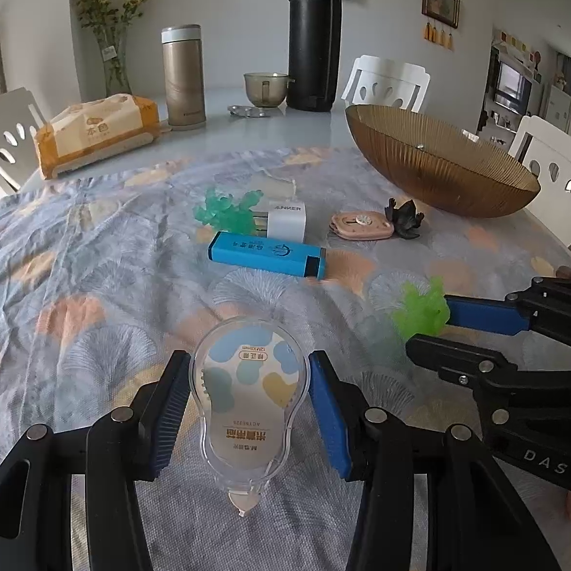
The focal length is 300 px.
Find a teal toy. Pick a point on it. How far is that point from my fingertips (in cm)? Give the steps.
Where the fingertips would meet: at (246, 359), depth: about 13.1 cm
Teal toy: at (221, 214), depth: about 20.5 cm
Ahead = object depth - fingertip depth = 20.5 - 13.1 = 7.4 cm
Right of the fingertips: about -1.7 cm
Down from the fingertips: about -8.1 cm
Total distance = sqrt(ahead^2 + right^2 + down^2) = sqrt(7.4^2 + (-1.7)^2 + (-8.1)^2) = 11.1 cm
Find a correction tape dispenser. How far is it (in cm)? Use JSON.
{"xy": [248, 367], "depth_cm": 10.9}
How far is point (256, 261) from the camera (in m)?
0.202
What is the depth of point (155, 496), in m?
0.100
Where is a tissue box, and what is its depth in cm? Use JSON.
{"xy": [94, 130], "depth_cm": 34.9}
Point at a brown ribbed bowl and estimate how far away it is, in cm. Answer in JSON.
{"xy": [464, 176], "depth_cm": 19.4}
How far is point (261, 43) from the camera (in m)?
0.791
